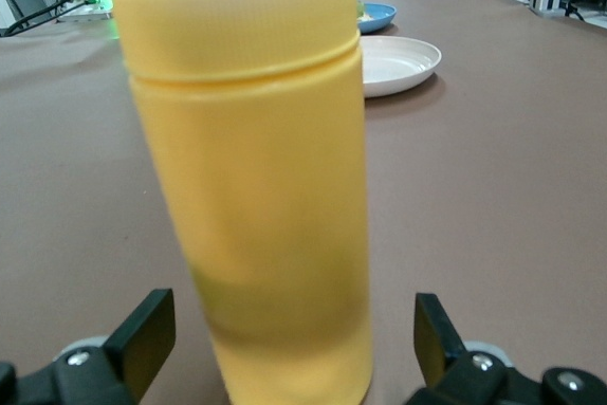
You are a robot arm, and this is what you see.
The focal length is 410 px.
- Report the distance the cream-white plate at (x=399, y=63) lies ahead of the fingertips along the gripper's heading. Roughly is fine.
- Around 382 millimetres
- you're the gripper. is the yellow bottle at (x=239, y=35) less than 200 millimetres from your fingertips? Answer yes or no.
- Yes
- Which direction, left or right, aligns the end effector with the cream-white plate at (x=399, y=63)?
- Right
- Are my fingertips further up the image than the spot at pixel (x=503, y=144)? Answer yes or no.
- No
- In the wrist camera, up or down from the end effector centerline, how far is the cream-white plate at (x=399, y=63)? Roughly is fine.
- 131 millimetres up
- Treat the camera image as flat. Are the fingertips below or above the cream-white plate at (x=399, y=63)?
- Below
